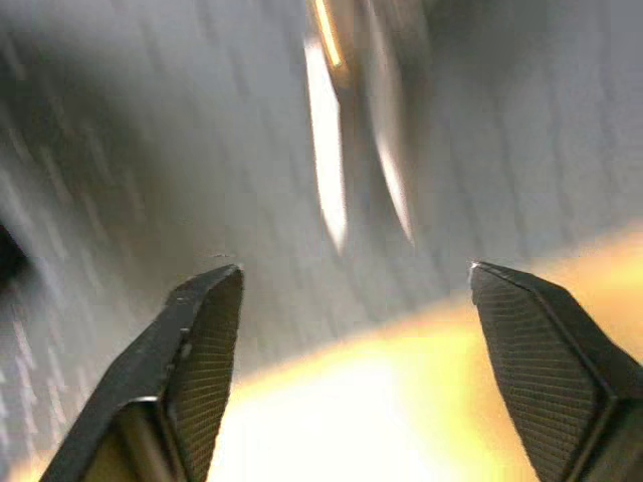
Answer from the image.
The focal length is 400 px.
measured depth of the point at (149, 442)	2 inches
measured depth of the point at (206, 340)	3 inches
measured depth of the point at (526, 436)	3 inches
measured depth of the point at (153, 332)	3 inches
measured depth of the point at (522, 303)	3 inches
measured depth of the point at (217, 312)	3 inches
